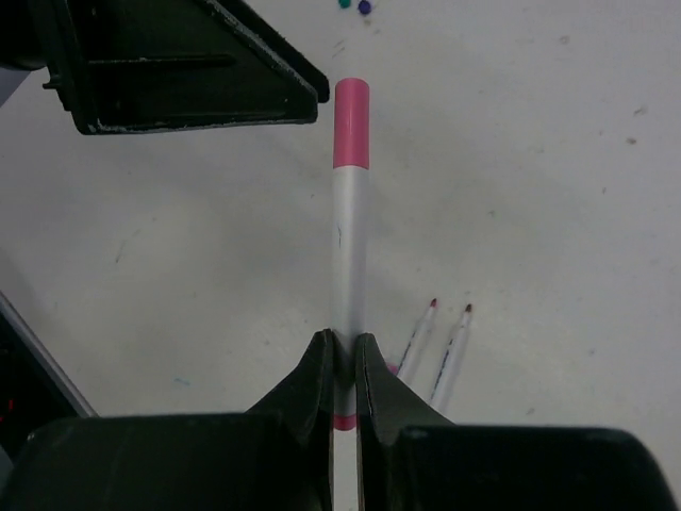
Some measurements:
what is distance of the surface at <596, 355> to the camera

It's roughly 315 millimeters from the lens.

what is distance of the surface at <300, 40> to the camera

It's roughly 418 millimeters from the lens.

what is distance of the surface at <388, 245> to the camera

It's roughly 362 millimeters from the lens.

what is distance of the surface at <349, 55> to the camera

It's roughly 403 millimeters from the lens.

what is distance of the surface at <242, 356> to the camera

It's roughly 372 millimeters from the lens.

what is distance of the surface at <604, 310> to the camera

It's roughly 319 millimeters from the lens.

